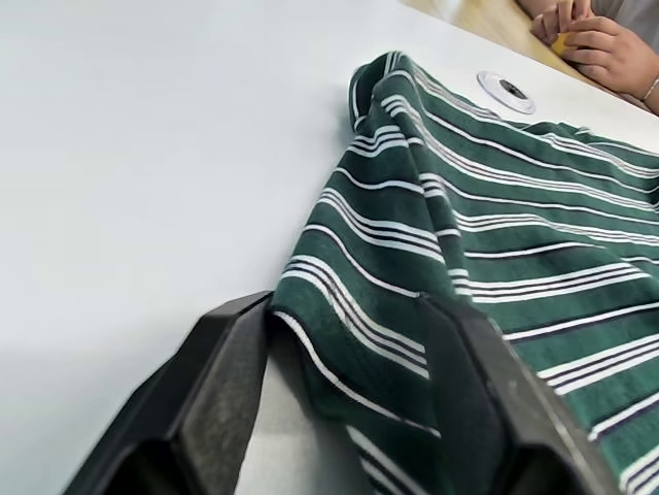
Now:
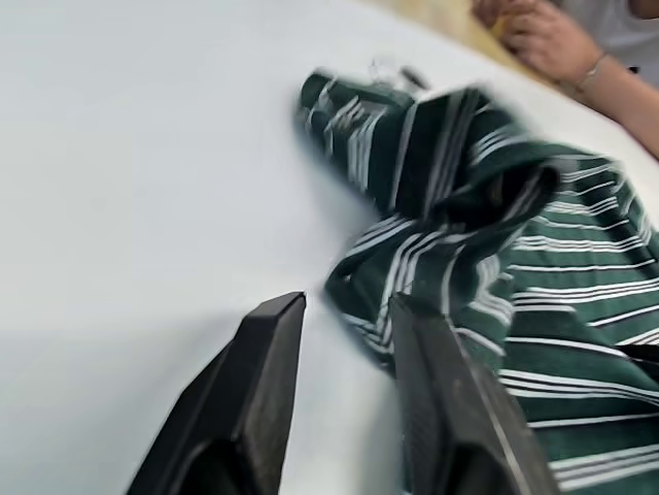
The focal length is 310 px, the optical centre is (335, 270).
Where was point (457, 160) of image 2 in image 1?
moved
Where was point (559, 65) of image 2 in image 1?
[623, 78]
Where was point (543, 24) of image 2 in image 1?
[606, 40]
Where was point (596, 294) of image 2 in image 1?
out of view
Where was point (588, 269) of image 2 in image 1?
out of view
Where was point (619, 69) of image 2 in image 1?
out of view
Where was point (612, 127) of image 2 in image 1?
out of view
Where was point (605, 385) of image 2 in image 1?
out of view
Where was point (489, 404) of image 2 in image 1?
on the gripper
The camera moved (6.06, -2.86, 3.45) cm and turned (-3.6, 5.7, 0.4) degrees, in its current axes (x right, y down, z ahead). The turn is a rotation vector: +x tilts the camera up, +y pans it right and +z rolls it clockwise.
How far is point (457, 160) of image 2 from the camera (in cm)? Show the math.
Same point in image 1: it moved, so can't triangulate
Depth by eye: about 14.2 cm
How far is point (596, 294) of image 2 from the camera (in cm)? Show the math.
Same point in image 1: out of view, so can't triangulate
Depth by eye: about 18.5 cm
